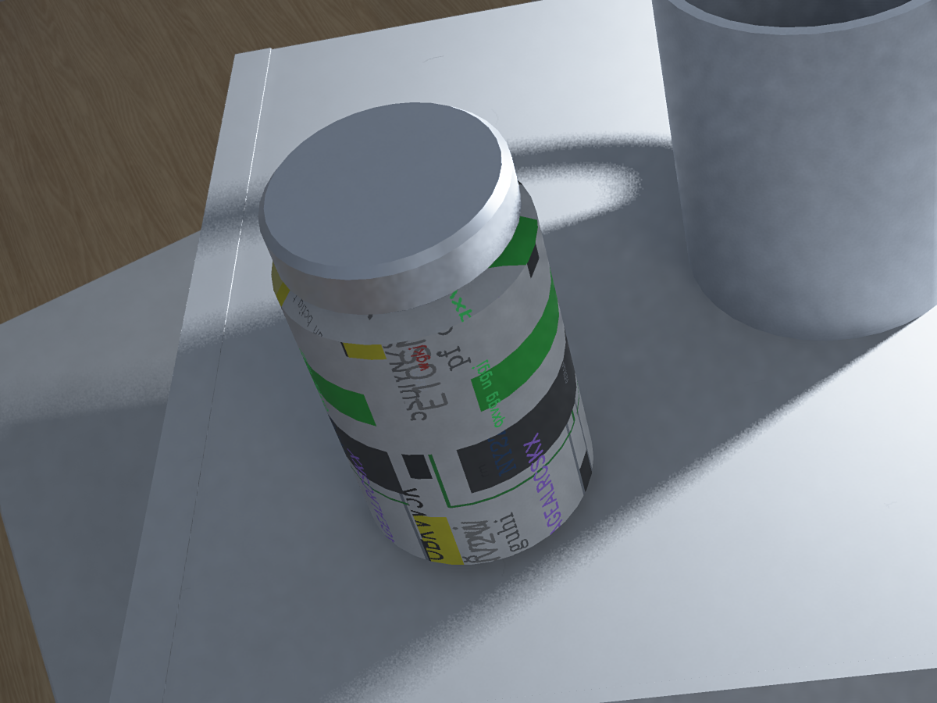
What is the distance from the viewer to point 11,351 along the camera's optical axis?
3.964 feet

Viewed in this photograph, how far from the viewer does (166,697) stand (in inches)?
15.11

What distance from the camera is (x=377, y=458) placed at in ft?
1.179

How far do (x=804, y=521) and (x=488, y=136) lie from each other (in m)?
0.134

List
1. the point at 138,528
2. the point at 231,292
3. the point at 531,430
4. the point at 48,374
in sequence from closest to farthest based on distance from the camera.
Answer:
the point at 531,430, the point at 231,292, the point at 138,528, the point at 48,374

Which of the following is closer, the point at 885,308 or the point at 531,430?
the point at 531,430

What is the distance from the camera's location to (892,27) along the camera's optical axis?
342mm

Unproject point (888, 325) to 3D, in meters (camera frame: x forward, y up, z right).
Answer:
(0.415, 0.008, 0.121)

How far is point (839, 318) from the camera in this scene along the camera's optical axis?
1.350 ft

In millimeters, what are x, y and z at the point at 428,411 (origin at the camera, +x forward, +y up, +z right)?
(339, -14, -9)

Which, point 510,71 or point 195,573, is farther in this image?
point 510,71

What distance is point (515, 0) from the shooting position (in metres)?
2.686

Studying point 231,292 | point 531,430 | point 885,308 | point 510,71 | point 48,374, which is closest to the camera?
point 531,430

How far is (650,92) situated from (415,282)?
0.228 metres

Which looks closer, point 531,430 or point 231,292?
point 531,430

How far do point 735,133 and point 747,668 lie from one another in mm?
136

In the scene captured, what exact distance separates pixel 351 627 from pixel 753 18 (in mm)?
214

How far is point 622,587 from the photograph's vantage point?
37.7 cm

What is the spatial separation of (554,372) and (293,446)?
0.110 m

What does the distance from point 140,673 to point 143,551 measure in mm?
41

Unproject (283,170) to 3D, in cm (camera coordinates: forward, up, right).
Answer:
(34.0, 4.3, -4.4)

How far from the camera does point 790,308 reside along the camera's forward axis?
0.413m

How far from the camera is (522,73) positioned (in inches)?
21.16
